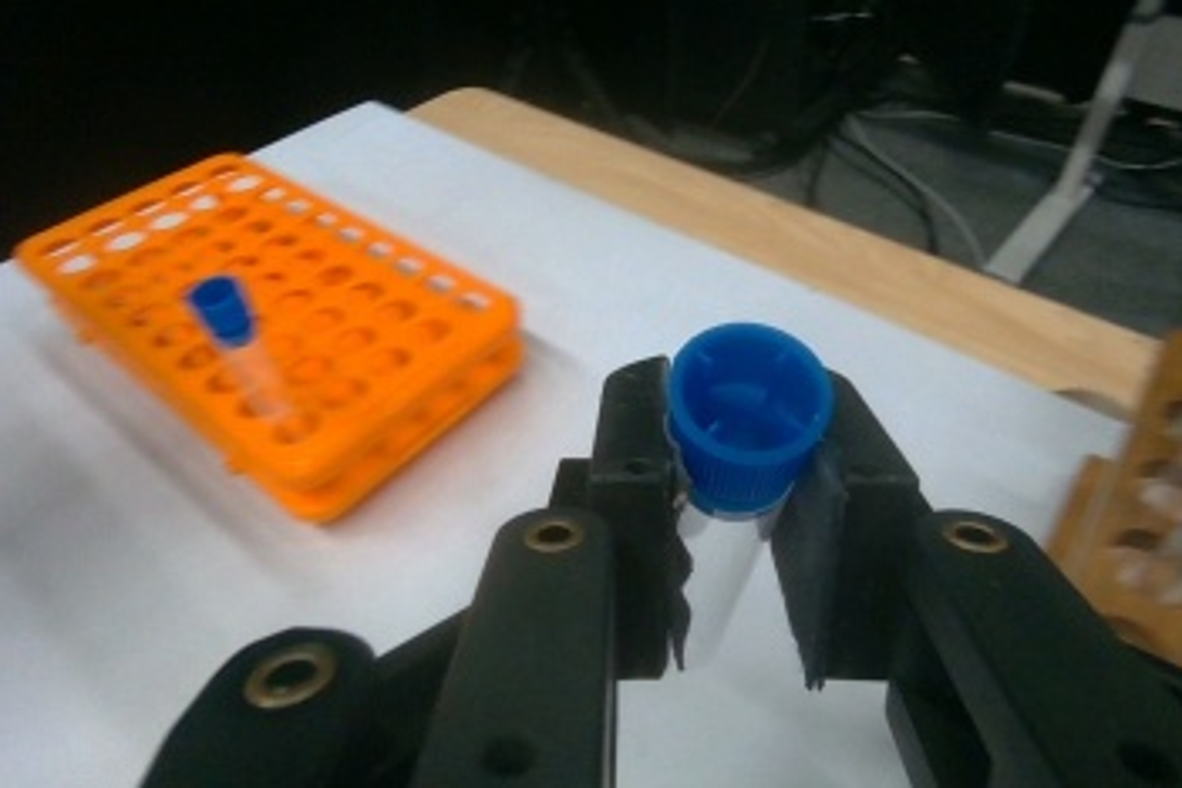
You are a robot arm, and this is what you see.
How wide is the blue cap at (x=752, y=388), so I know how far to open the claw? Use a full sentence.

The estimated width of the blue cap at (x=752, y=388) is 1.8 centimeters.

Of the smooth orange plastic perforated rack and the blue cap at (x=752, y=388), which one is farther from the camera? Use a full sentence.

Ranking the blue cap at (x=752, y=388) and the smooth orange plastic perforated rack by depth, the farther comes out as the smooth orange plastic perforated rack.

